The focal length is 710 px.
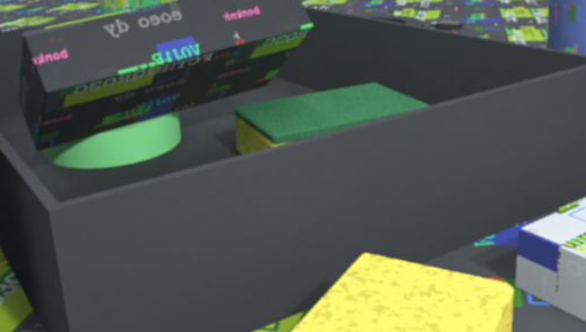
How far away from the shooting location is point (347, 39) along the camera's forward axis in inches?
22.27

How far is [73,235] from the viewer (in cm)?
23.7

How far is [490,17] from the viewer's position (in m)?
0.93

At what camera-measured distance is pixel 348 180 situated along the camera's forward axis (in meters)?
0.30

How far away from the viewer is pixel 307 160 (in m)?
0.28

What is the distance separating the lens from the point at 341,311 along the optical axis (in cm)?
23.5

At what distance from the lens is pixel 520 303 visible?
30.1 cm

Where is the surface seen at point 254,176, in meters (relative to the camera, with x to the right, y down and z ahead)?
(-0.015, 0.004, 0.270)

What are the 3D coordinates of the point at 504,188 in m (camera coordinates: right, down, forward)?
(0.105, 0.011, 0.354)

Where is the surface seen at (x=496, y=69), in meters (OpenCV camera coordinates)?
(0.127, -0.061, 0.442)

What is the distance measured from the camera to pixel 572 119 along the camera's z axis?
370 millimetres

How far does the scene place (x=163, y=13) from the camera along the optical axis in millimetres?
407
